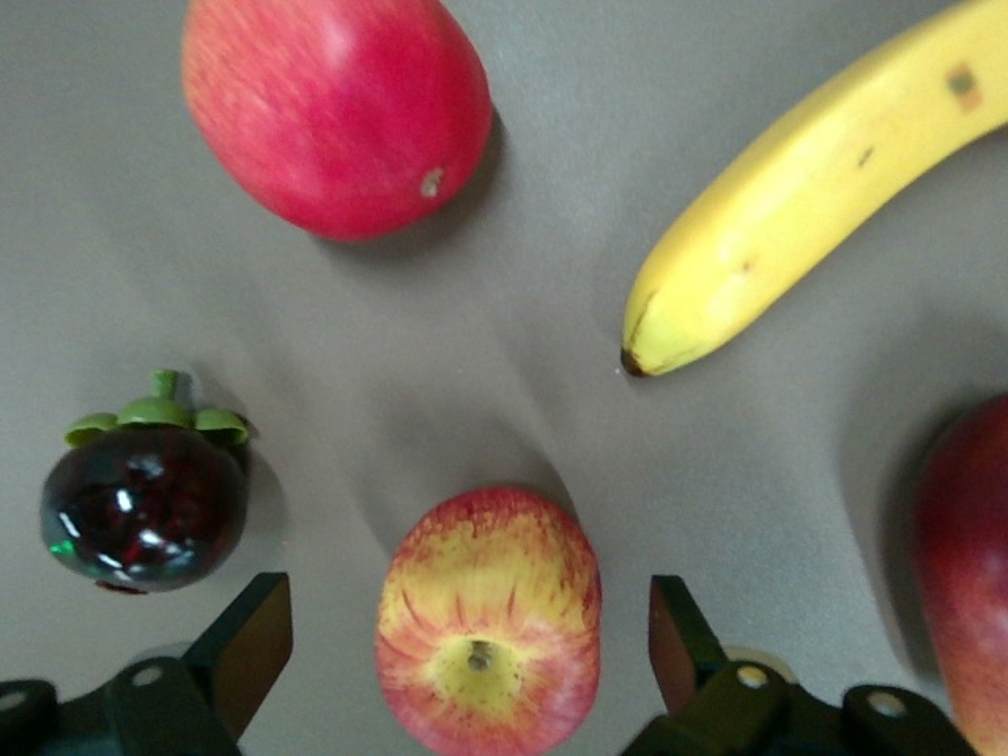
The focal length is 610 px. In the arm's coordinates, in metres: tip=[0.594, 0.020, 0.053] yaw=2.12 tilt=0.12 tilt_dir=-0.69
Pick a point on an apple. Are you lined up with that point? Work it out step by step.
Apple: at (490, 622)
Where the gripper would land: (470, 615)
Offset right in the image ~ 0.006 m
Offset up in the image ~ 0.001 m
Image right, in the arm's axes = (cos(yaw), sin(yaw)) = (cos(2.12), sin(2.12)) = (-0.522, 0.853)
Image up, in the arm's axes = (-sin(yaw), cos(yaw)) = (-0.853, -0.522)
Move = offset right * image right + offset up * image up = 0.006 * (-0.522, 0.853) + 0.001 * (-0.853, -0.522) = (-0.004, 0.005) m
New position = tip + move = (0.594, 0.020) + (-0.004, 0.005) = (0.590, 0.025) m
Distance to move = sqrt((-0.004)**2 + 0.005**2) = 0.006 m
Lined up (within 0.02 m)? 0.006 < 0.02, so yes
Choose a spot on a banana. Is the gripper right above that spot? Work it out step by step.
Banana: at (804, 221)
Where the gripper would land: (470, 615)
Offset right in the image ~ 0.089 m
Offset up in the image ~ 0.103 m
Image right, in the arm's axes = (cos(yaw), sin(yaw)) = (cos(2.12), sin(2.12)) = (-0.522, 0.853)
Image up, in the arm's axes = (-sin(yaw), cos(yaw)) = (-0.853, -0.522)
Move = offset right * image right + offset up * image up = 0.089 * (-0.522, 0.853) + 0.103 * (-0.853, -0.522) = (-0.134, 0.022) m
New position = tip + move = (0.594, 0.020) + (-0.134, 0.022) = (0.460, 0.042) m
Distance to move = sqrt((-0.134)**2 + 0.022**2) = 0.136 m
Lined up (within 0.02 m)? 0.136 >= 0.02, so no
